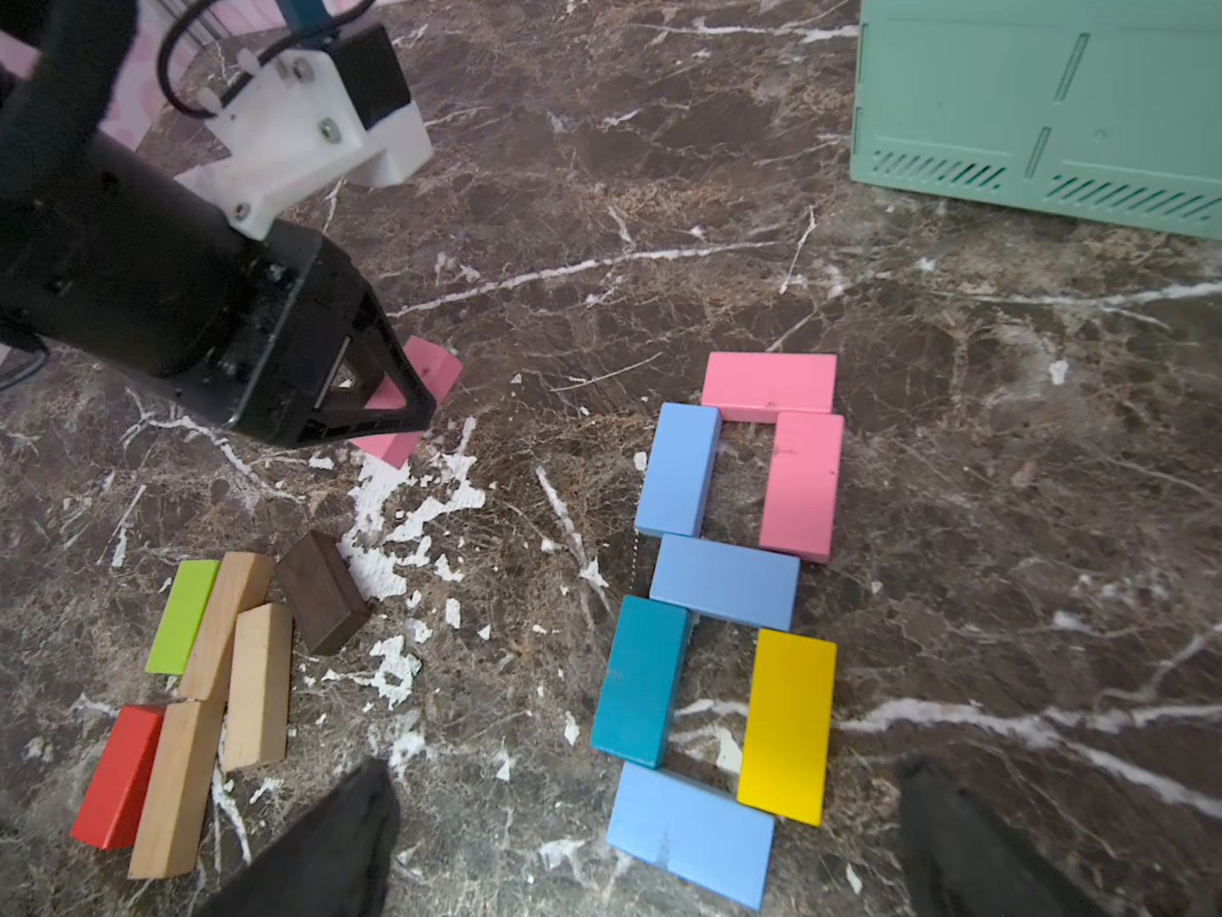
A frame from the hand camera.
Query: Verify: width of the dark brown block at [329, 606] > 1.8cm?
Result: yes
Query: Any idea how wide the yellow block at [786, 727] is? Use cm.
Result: Best guess: 3.0cm.
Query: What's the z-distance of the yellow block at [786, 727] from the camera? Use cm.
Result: About 20.6cm.
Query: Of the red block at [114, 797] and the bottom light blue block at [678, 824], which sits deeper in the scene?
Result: The red block.
